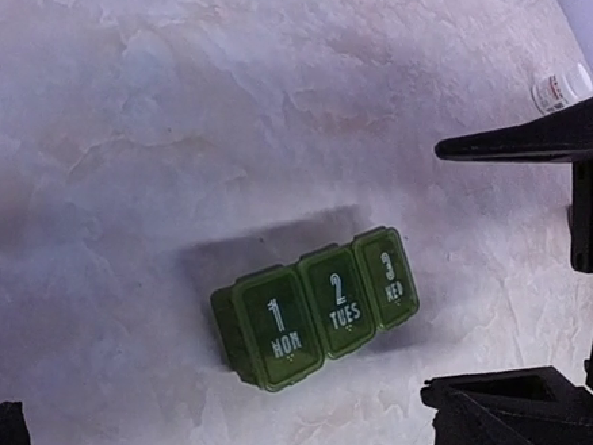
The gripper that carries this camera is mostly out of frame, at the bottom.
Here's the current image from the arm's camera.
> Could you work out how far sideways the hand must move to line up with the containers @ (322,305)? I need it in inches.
right by 1.4
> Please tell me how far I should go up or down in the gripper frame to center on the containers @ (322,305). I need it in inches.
down by 1.0
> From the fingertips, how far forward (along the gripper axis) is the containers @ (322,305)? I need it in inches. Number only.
2.9
